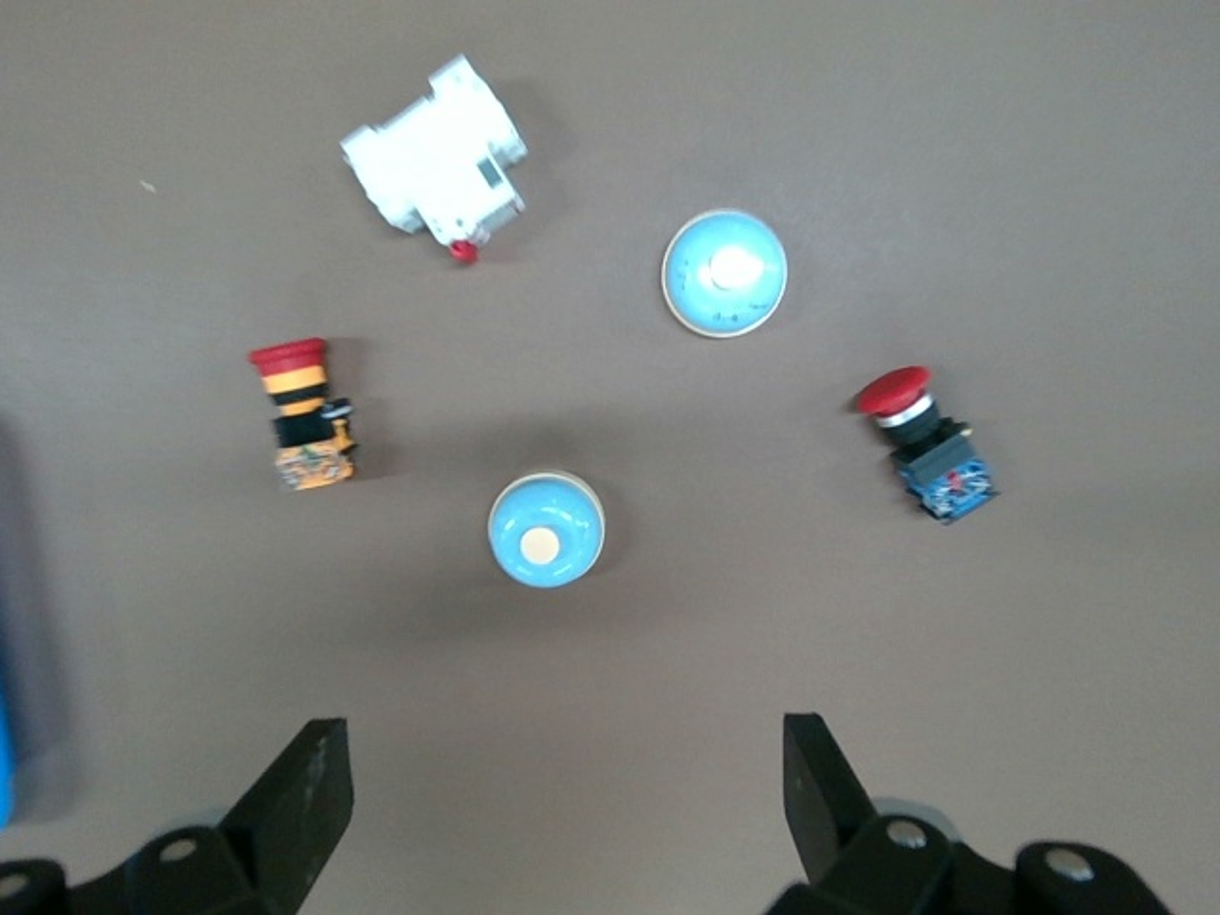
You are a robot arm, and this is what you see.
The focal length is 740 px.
A curtain drawn across the picture starting from the right side would cover which first, the glossy round blue bell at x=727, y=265 or the white breaker?
the glossy round blue bell

If the white breaker drifted to the right in the image, would it gain clearance from the glossy round blue bell?
no

